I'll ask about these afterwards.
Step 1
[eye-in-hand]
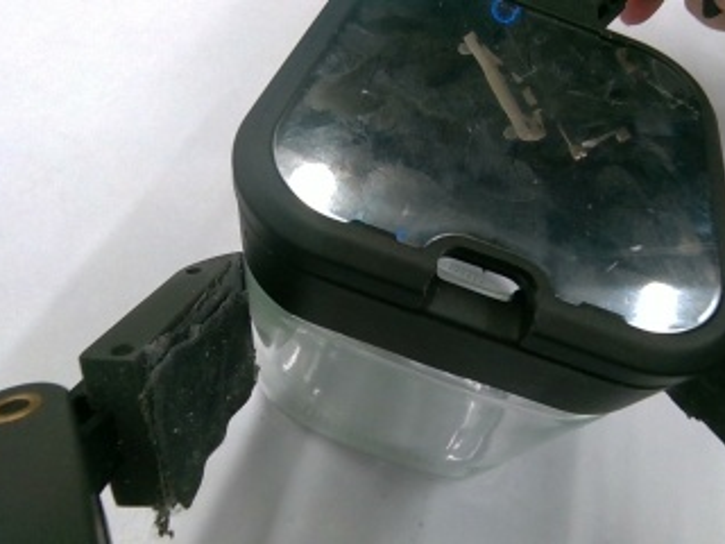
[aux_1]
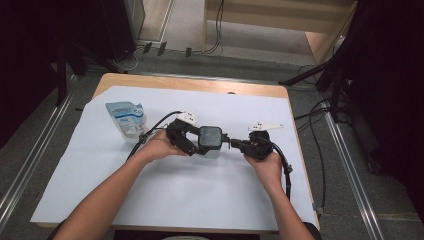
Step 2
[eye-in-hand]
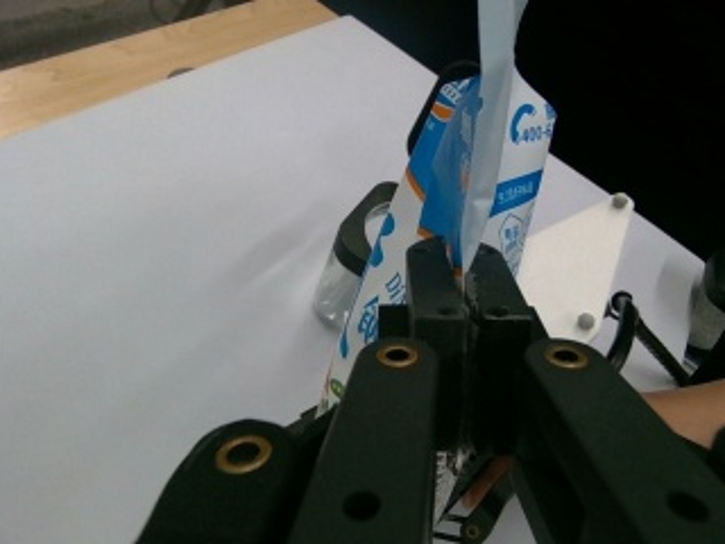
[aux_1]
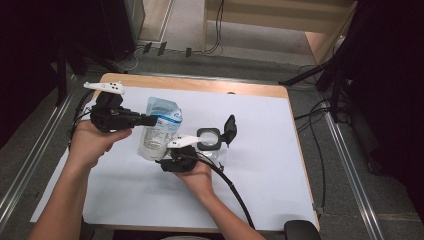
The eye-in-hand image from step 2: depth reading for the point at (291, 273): 35.6 centimetres.
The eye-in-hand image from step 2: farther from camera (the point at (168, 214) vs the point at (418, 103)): The point at (418, 103).
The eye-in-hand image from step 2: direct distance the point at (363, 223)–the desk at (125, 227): 16.7 centimetres.
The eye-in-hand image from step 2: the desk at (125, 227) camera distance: 34.2 centimetres.
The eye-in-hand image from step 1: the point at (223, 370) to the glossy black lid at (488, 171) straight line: 5.5 centimetres.
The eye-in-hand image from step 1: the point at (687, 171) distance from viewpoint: 7.5 centimetres.
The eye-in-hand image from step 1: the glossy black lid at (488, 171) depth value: 6.9 centimetres.
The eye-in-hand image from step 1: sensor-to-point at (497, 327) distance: 6.3 centimetres.
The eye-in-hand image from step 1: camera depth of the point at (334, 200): 6.4 centimetres.
